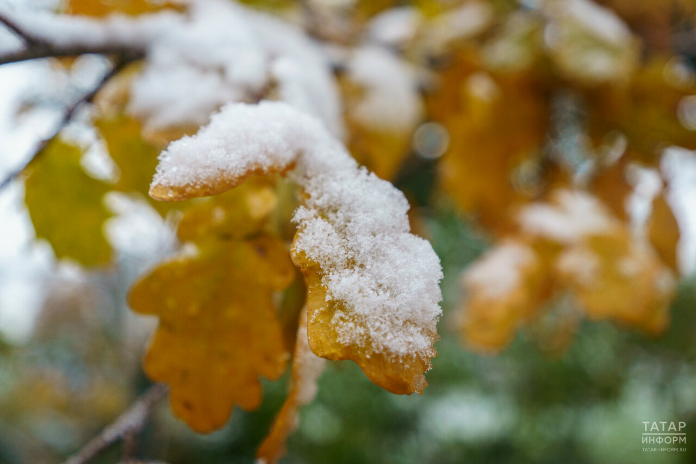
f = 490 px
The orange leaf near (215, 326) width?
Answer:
0.052 m
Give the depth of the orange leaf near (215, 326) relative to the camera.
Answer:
0.133 m
